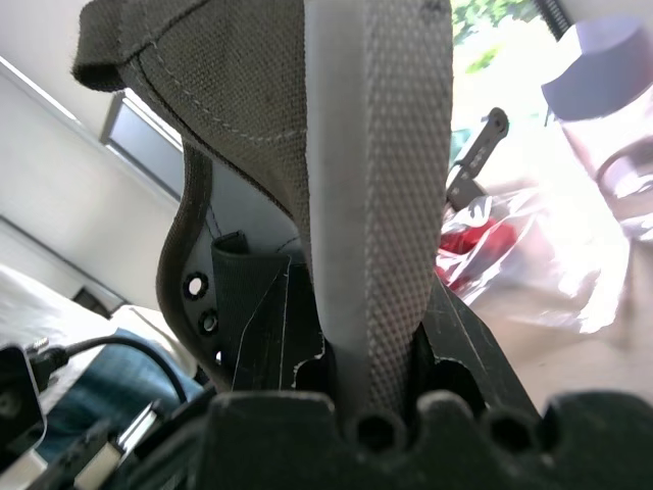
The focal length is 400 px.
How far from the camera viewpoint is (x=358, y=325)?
0.065m

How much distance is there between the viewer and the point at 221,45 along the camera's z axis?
78mm

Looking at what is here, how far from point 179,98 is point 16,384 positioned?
156 millimetres

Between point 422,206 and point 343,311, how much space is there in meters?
0.026

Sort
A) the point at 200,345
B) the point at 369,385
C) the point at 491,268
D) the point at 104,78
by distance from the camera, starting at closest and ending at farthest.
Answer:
the point at 369,385
the point at 104,78
the point at 200,345
the point at 491,268

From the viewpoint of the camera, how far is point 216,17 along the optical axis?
0.256ft

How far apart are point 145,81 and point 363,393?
0.245ft

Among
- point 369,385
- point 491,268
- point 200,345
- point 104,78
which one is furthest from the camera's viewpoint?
point 491,268

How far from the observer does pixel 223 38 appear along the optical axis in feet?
0.255

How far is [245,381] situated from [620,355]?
27.0cm

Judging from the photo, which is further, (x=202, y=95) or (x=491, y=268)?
(x=491, y=268)

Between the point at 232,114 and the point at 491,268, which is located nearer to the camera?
the point at 232,114

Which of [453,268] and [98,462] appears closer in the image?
[98,462]

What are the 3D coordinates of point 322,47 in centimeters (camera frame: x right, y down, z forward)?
(0.0, -3.4, 6.9)

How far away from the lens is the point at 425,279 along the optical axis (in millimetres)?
71

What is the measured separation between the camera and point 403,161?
7.4cm

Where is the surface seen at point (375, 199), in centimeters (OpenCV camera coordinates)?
(1.0, -0.8, 7.3)

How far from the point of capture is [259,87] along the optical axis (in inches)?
3.01

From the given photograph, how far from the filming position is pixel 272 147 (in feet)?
0.254

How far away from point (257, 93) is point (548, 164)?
1.444 feet

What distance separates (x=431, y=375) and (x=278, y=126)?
0.172 feet

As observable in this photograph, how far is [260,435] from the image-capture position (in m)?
0.051

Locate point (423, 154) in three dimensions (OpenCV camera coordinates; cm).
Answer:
(1.9, -1.7, 7.6)
